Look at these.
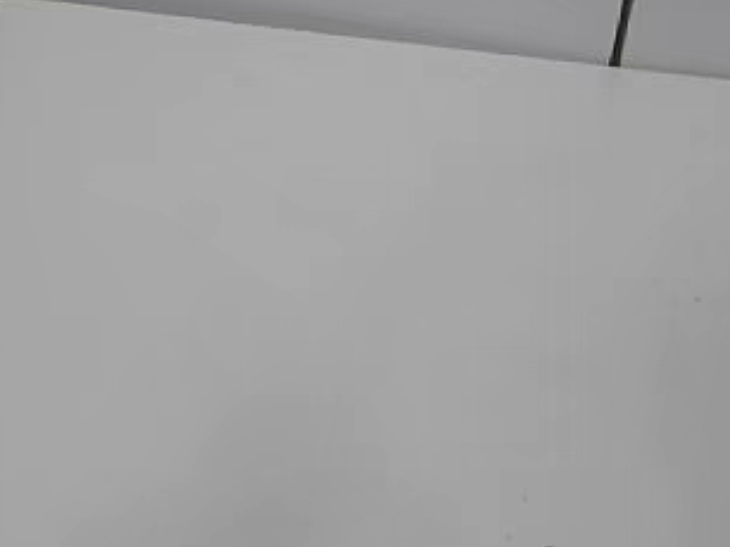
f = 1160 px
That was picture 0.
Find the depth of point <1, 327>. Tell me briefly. 42.5 cm or so.
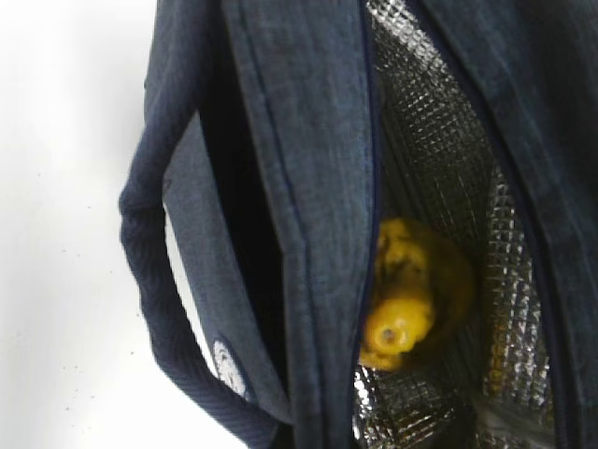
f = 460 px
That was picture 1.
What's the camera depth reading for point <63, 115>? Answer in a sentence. It's roughly 19.1 cm from the lens.
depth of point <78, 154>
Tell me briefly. Maybe 19.1 cm.
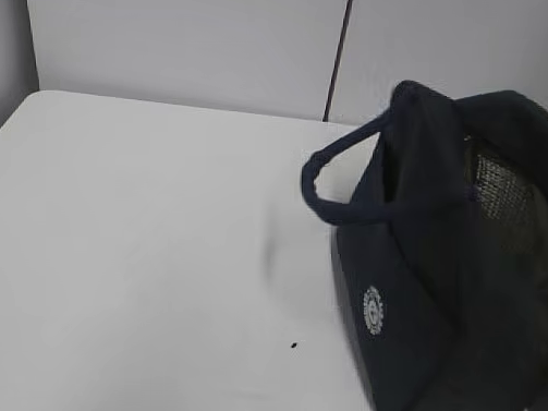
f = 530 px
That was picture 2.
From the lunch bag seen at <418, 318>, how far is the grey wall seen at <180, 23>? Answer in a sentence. It comes to 43.6 cm.
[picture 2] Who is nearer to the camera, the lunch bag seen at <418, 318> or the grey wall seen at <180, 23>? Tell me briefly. Closer: the lunch bag
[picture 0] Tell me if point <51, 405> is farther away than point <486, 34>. No.
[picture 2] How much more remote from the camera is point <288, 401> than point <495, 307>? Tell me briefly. About 9.0 cm further away.
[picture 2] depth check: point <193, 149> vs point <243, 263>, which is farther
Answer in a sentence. My answer is point <193, 149>.
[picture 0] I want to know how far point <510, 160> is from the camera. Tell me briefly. Maybe 50.3 cm.
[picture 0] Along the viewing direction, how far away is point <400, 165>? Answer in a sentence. I'd say 49.8 cm.
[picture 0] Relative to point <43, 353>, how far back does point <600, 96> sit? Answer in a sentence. Point <600, 96> sits 12.2 cm further back.
